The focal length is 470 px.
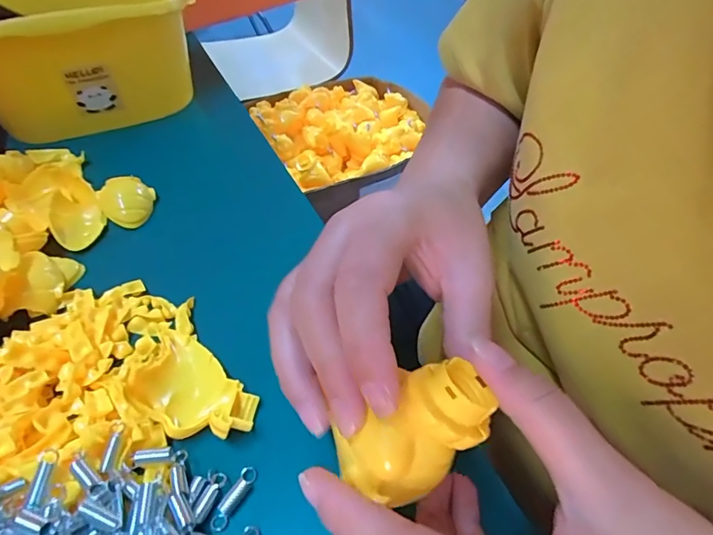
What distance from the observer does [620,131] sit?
7.85 inches

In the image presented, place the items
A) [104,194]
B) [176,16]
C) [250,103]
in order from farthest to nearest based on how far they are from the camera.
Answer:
[250,103] > [176,16] > [104,194]

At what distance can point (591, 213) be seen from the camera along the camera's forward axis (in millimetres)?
212

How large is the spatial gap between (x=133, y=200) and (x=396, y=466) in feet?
0.927

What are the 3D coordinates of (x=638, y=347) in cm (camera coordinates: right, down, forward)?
(12.4, 3.5, 20.9)

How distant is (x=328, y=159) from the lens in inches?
36.15

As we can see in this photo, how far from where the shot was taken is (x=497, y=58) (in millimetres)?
307

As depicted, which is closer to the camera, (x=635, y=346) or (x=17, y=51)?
(x=635, y=346)

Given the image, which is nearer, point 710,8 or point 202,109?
point 710,8

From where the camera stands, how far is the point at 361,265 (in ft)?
0.548

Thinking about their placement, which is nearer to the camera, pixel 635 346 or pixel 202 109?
pixel 635 346

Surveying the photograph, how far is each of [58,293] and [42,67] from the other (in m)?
0.208

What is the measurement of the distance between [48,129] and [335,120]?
1.872ft

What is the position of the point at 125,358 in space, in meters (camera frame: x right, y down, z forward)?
(-0.131, 0.051, 0.266)

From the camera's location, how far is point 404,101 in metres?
1.064

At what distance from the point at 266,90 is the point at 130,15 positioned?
3.999ft

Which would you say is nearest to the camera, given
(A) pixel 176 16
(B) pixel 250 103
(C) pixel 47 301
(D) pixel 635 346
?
(D) pixel 635 346

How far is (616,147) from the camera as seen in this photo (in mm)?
202

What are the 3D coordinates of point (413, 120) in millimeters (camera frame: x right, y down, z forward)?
(123, -317, 997)

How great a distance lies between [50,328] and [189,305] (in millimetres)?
74

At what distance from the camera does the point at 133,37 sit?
1.265ft

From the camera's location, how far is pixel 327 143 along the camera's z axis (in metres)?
0.926

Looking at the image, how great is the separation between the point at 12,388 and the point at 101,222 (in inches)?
5.85
